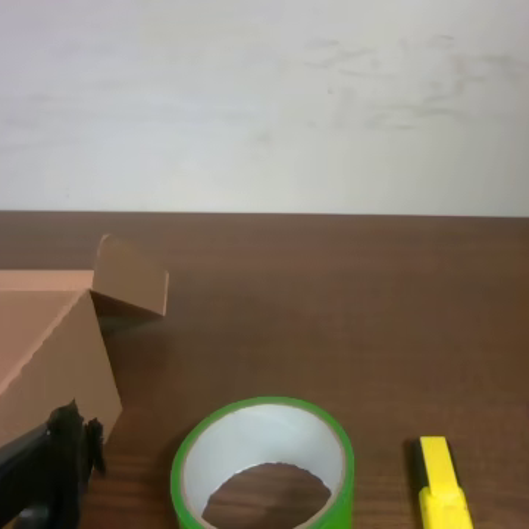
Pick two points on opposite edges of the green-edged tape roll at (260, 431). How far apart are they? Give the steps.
Real span ≈ 8.8 cm
Opposite edges: (174, 462), (353, 462)
Span in pixels = 353 - 174 = 179 px
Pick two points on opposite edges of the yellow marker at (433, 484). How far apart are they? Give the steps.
Real span ≈ 2.2 cm
Opposite edges: (419, 488), (458, 480)
Span in pixels = √((458 - 419)² + (488 - 480)²) = 40 px
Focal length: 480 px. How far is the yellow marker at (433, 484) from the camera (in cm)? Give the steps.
Depth = focal length · real span / span in pixels = 480 · 2.2 / 40 = 26.4 cm
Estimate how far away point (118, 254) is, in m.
0.33
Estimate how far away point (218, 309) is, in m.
0.43
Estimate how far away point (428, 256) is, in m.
0.52
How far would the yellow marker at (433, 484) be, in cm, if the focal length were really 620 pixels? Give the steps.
Depth = focal length · real span / span in pixels = 620 · 2.2 / 40 = 34.1 cm
